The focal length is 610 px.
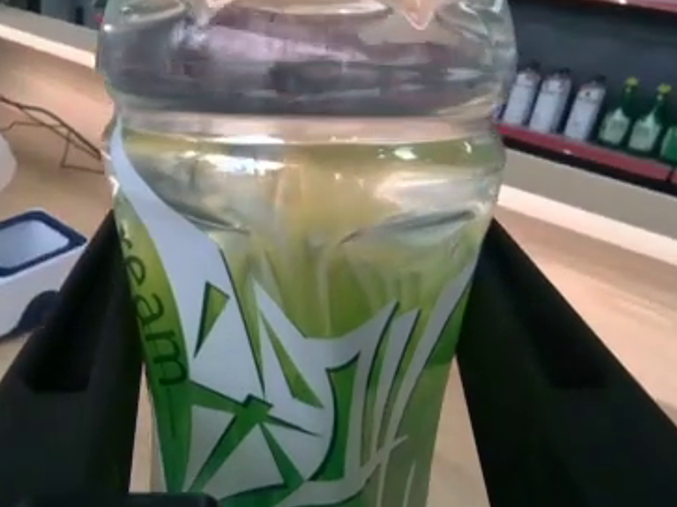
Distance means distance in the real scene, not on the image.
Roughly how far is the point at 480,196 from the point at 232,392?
47 millimetres

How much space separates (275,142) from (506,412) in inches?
2.03

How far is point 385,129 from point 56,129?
972mm

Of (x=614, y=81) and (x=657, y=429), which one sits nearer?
(x=657, y=429)

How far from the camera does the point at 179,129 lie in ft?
0.271

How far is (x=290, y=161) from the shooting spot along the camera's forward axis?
0.081 m

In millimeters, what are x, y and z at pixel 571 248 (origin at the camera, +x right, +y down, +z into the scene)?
(205, -5, 578)

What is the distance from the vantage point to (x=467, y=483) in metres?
0.438

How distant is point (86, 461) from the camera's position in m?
0.068

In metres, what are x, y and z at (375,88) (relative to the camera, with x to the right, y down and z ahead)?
(0.005, -0.022, 0.083)

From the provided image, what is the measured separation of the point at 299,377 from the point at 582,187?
0.483 metres

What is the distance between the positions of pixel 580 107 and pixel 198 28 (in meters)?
2.020

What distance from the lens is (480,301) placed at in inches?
4.17

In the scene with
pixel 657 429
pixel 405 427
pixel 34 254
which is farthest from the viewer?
pixel 34 254

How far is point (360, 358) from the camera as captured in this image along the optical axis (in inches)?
3.66

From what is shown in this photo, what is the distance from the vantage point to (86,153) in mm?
876

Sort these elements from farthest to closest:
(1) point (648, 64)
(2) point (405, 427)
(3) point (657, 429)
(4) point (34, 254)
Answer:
(1) point (648, 64), (4) point (34, 254), (2) point (405, 427), (3) point (657, 429)

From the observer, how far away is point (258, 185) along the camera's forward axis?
81 mm

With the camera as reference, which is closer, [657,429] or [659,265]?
[657,429]

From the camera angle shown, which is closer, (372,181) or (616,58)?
(372,181)

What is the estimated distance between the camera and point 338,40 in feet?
0.263

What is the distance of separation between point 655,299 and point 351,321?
1.745 ft

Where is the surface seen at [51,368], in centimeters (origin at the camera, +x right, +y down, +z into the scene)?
(-4.0, 1.6, 8.1)
